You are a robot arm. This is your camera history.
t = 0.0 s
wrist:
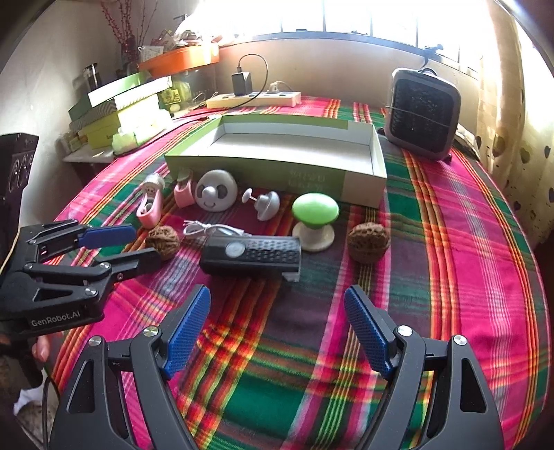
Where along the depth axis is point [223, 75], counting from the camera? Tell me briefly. About 59.8 cm from the camera.
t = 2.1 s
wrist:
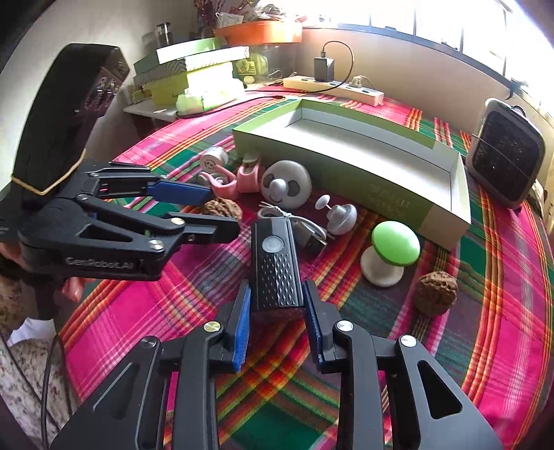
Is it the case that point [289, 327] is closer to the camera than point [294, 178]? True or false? True.
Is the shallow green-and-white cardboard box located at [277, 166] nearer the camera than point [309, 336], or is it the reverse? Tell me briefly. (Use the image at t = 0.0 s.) That would be point [309, 336].
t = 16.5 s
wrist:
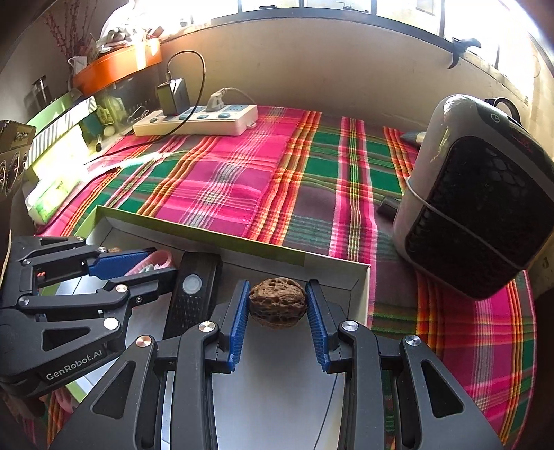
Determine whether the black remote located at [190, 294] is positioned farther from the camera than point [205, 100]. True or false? False.
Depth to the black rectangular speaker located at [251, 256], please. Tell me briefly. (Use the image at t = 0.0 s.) The camera is 13.0 cm from the black rectangular speaker located at [251, 256].
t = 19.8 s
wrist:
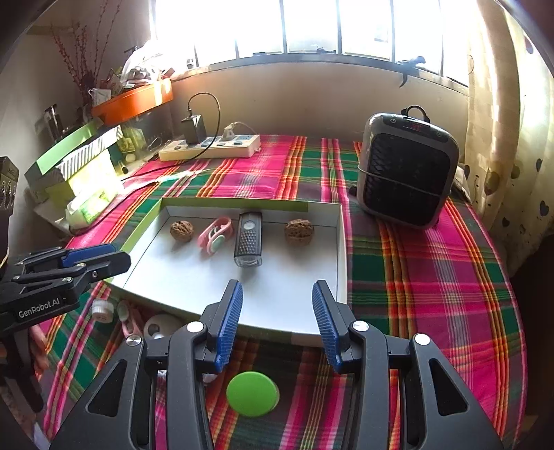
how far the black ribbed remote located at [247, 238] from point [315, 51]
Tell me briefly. The distance is about 52.3 cm.
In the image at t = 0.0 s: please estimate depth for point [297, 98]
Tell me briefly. 44.5 cm.
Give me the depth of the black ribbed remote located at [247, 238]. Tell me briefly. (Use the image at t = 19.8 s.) The black ribbed remote located at [247, 238] sits about 21.5 cm away.
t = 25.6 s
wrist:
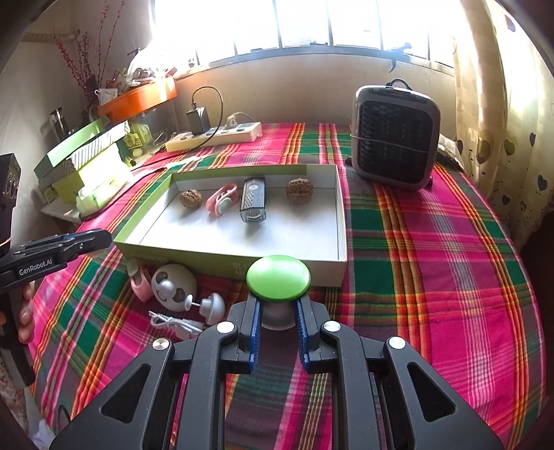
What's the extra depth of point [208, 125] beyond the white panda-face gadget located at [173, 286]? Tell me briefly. The gap is 31.6 cm.
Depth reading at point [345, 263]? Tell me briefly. Around 14.3 cm.
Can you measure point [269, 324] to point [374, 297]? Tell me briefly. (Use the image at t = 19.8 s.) Just about 10.0 cm.
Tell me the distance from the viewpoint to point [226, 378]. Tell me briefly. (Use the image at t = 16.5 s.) Approximately 10.3 cm.
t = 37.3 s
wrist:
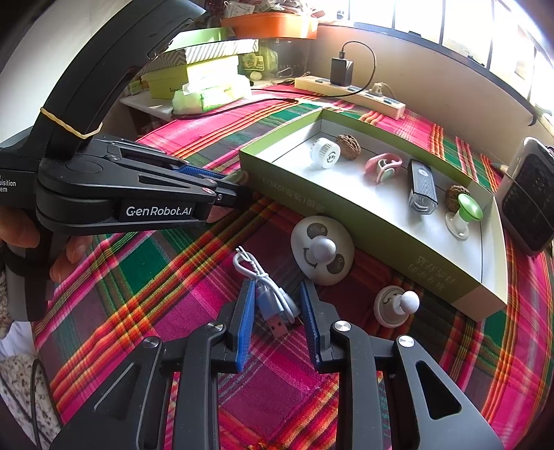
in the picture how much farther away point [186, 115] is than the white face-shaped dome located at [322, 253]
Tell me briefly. by 20.3 cm
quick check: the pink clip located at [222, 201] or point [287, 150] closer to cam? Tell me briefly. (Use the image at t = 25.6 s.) The pink clip located at [222, 201] sits closer.
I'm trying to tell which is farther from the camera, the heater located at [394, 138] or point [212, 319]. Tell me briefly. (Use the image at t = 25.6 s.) My answer is the heater located at [394, 138].
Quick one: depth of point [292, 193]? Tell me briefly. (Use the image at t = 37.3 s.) 15.3 cm, roughly.
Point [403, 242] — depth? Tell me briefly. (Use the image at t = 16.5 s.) Close to 13.2 cm.
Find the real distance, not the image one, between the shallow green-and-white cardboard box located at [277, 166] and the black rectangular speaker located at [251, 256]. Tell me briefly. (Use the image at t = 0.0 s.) They're about 9.6 cm apart.
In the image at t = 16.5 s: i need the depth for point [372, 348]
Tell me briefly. 6.3 cm or so.
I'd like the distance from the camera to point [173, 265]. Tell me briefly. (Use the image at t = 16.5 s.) I'd estimate 13.7 cm.
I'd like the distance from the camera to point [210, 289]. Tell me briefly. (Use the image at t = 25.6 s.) That's 18.0 cm.
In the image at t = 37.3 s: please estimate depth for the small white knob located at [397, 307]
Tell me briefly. 9.9 cm.
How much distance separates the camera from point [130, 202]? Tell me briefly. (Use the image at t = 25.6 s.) The depth is 32.6 cm.
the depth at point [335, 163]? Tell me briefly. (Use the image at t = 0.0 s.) About 24.1 cm.
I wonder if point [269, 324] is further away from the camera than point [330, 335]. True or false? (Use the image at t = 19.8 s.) True.
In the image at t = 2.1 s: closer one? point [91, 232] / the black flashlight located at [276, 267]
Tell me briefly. Pretty sure it's point [91, 232].
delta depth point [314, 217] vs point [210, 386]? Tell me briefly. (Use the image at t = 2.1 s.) Approximately 11.7 cm.
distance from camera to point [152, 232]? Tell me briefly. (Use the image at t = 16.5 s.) Its depth is about 15.4 cm.
